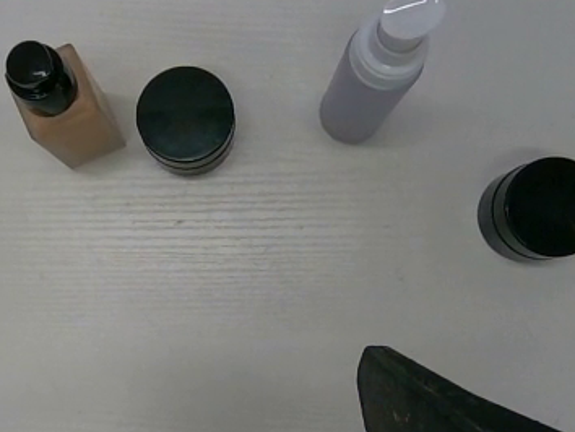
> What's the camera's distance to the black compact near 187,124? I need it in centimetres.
28.4 centimetres
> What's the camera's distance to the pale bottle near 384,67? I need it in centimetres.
22.8 centimetres
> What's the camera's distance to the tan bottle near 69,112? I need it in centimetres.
25.2 centimetres
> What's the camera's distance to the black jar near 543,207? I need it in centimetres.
27.5 centimetres
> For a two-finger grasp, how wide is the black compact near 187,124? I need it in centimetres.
4.4 centimetres
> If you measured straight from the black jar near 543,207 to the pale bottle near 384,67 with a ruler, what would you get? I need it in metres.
0.105 metres
